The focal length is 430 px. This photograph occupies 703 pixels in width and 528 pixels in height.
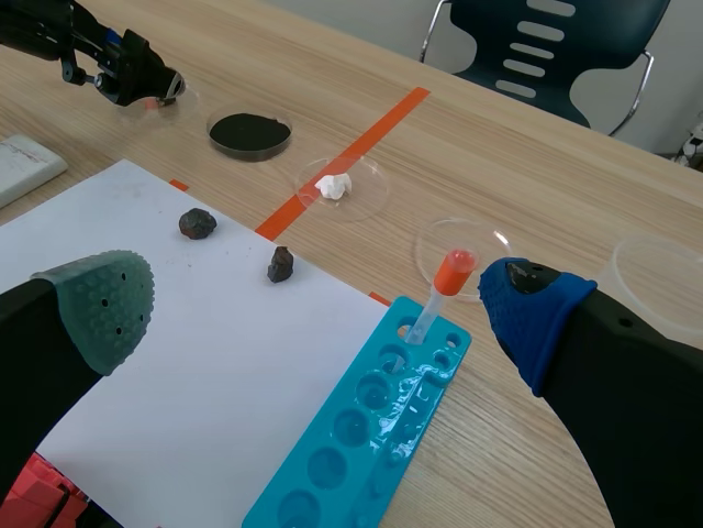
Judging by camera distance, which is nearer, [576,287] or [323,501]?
[576,287]

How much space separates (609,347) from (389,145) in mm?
421

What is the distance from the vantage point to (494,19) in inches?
39.57

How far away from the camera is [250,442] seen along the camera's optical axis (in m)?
0.267

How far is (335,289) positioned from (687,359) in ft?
0.956

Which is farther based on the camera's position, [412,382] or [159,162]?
[159,162]

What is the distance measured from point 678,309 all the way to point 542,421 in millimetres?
184

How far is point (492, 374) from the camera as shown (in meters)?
0.313

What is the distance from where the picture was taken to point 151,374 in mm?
286

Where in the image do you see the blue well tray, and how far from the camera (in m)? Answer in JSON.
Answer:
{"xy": [331, 468], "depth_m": 0.199}

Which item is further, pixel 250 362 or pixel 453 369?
pixel 250 362

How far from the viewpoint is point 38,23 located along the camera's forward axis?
0.343 meters

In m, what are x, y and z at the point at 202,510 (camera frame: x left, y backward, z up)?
(0.088, -0.241, -0.141)

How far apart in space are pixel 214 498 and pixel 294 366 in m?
0.093

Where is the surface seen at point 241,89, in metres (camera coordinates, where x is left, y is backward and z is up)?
(0.140, -0.511, 0.205)

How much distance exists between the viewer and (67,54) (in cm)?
37.3

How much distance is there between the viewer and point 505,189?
0.446m

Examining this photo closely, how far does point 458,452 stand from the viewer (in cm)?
27.6
